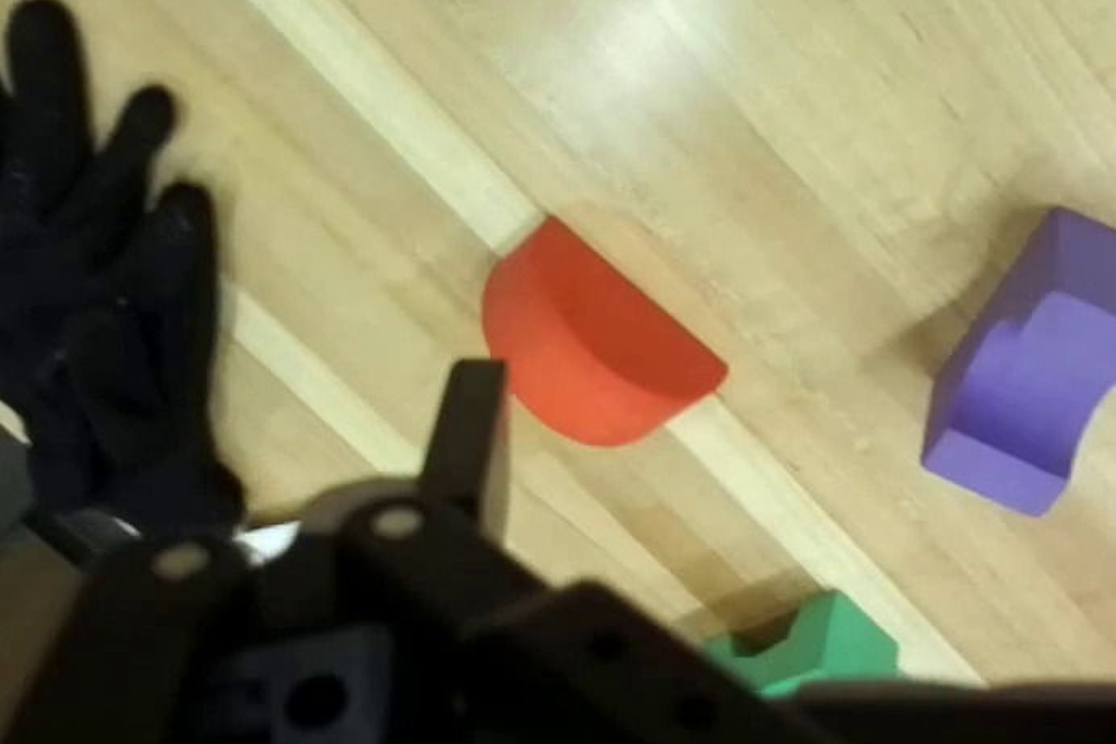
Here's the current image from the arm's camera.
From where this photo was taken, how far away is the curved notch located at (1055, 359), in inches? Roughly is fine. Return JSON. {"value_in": 12}
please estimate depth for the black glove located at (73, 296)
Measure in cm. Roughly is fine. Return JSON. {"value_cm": 42}
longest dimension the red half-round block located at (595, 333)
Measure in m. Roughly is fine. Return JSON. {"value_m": 0.08}
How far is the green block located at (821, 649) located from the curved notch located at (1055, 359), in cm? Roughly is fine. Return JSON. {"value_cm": 16}
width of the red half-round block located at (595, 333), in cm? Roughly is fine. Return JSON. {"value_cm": 5}
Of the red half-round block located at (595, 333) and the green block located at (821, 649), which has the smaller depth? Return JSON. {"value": "red half-round block"}
